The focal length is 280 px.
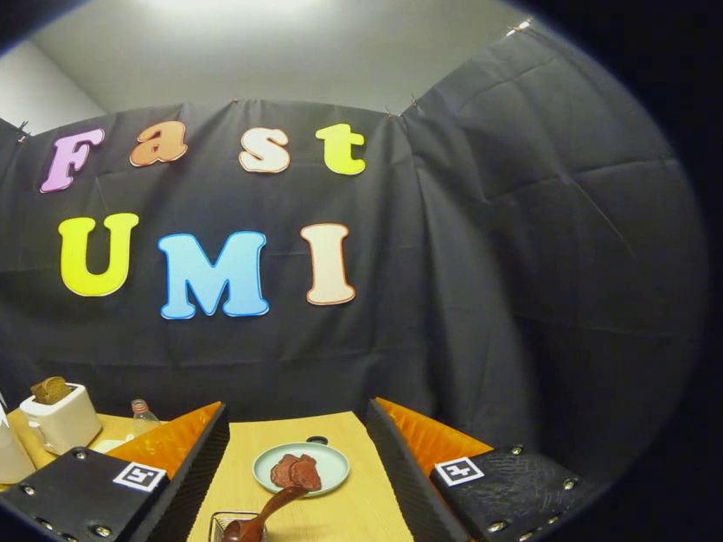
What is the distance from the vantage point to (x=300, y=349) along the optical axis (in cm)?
85.1

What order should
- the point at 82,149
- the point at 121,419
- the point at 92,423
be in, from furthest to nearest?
the point at 82,149, the point at 121,419, the point at 92,423

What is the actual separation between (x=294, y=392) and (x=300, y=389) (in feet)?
0.07

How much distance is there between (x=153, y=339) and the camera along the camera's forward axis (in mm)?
670

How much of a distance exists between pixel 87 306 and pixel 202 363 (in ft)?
1.57

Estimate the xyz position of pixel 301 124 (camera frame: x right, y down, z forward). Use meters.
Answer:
(-0.209, -0.708, 1.002)

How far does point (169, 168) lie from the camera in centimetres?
75.7

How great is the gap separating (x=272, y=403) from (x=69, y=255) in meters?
0.95

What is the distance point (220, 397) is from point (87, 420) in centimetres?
45.4

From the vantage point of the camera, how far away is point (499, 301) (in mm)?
780

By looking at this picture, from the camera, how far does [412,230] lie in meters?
1.06

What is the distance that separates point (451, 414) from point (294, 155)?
3.855 feet

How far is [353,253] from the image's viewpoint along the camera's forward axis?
0.98 m

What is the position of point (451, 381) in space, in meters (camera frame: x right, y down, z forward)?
(0.308, 0.388, 0.800)

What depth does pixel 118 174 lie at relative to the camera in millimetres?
665

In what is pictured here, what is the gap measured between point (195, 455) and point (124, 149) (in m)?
1.21

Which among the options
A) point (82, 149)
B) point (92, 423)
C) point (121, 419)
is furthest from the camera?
point (82, 149)

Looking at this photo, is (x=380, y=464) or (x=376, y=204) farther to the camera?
(x=376, y=204)

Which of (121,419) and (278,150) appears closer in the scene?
(121,419)

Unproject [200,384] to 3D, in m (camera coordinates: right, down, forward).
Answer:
(-0.497, 0.415, 0.707)

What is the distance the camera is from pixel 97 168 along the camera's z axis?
0.62m

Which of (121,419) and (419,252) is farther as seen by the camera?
(419,252)

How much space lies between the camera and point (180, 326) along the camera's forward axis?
715 millimetres
